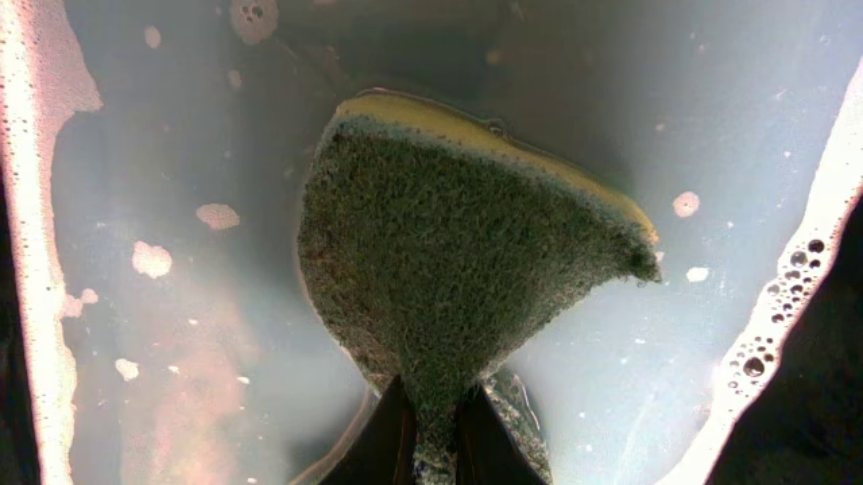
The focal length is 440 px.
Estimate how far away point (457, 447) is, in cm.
7.7
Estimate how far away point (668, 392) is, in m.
0.117
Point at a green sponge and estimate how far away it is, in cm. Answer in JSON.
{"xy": [463, 236], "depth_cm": 8.0}
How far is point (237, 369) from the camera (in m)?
0.108
